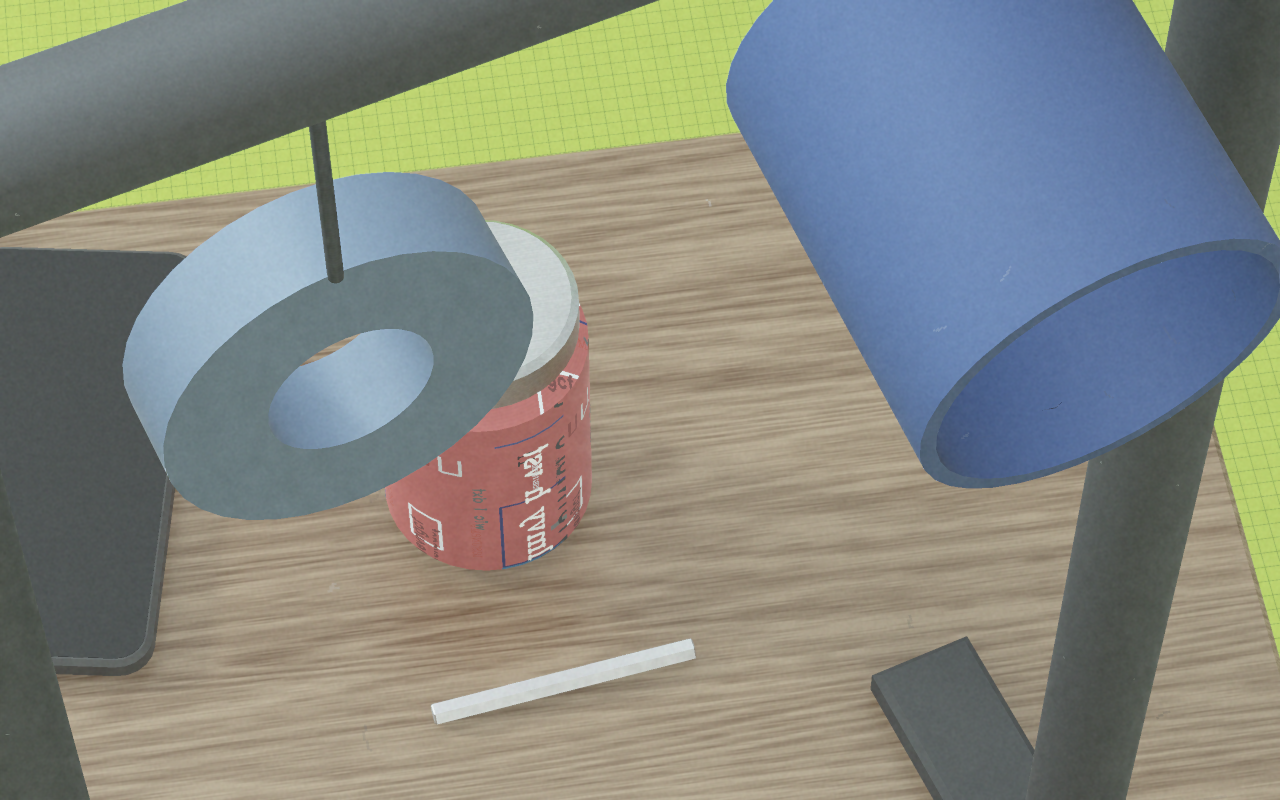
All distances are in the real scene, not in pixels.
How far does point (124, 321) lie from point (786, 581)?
214 millimetres

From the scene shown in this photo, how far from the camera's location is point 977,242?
589 mm

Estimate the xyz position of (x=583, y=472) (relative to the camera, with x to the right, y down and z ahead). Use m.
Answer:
(-0.016, 0.021, 1.042)

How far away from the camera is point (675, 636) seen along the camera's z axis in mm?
1045

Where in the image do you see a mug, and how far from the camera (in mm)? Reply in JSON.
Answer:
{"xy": [1009, 219], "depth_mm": 587}

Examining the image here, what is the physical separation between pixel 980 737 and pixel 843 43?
43.7 cm

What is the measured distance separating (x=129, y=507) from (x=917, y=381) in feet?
1.643

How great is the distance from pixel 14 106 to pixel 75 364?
1.787 feet

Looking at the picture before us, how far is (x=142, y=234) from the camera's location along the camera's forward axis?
1.123m

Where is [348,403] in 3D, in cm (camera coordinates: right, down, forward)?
(-5.3, 0.1, 66.9)

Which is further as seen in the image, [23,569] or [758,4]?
[758,4]

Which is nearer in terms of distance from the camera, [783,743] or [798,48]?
[798,48]

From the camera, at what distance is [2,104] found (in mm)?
548

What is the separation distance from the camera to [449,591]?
3.455ft

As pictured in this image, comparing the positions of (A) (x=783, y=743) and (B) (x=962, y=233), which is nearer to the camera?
(B) (x=962, y=233)

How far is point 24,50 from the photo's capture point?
2.097 m

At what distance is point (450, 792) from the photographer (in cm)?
101.7

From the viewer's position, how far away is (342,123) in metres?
2.068
